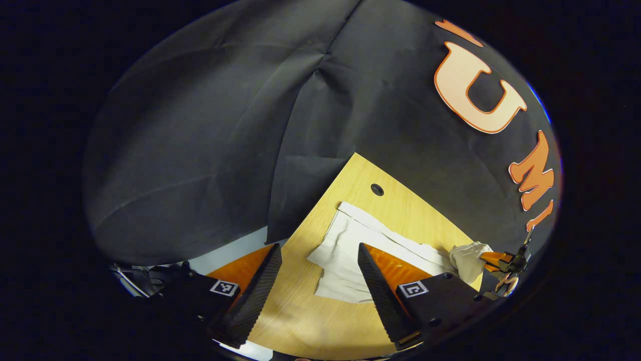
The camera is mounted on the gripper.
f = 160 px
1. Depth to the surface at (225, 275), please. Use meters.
Looks like 0.08 m.
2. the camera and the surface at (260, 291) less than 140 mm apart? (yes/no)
yes
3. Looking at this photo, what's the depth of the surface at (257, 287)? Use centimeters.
Approximately 7 cm.
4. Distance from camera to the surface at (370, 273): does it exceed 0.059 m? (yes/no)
yes
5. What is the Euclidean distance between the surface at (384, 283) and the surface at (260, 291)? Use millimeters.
79 mm or so.
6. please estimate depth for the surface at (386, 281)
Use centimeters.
It's 8 cm away.
